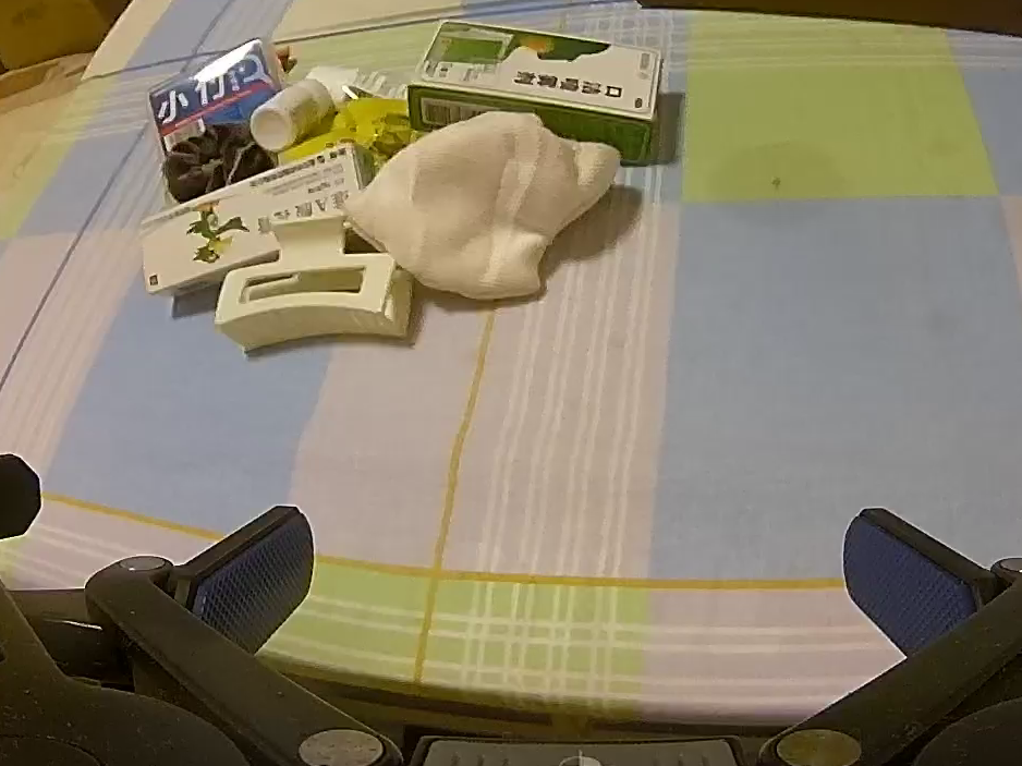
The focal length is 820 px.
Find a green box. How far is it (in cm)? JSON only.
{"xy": [544, 88], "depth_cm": 36.8}
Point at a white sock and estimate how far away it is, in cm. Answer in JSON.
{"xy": [489, 201], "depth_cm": 33.7}
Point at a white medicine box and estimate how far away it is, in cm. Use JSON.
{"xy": [245, 220], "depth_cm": 36.1}
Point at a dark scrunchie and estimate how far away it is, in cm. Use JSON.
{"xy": [210, 167], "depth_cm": 41.1}
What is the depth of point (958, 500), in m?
0.26
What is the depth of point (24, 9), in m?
1.11
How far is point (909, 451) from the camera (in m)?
0.28
